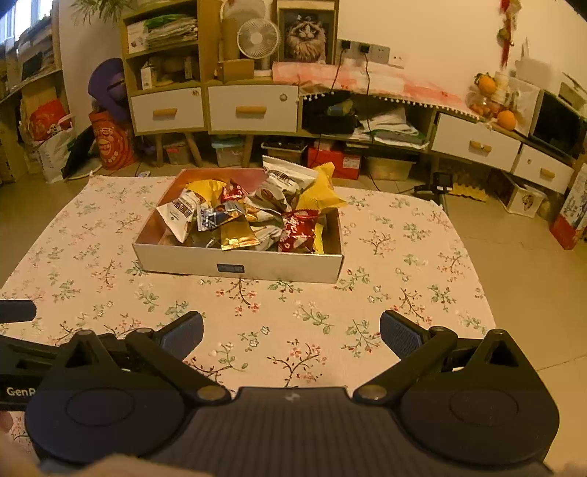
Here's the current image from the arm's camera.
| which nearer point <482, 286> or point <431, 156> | point <482, 286> |
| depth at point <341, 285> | 318 mm |
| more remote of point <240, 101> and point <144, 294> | point <240, 101> |
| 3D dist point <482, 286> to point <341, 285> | 732 mm |
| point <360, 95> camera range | 939 mm |
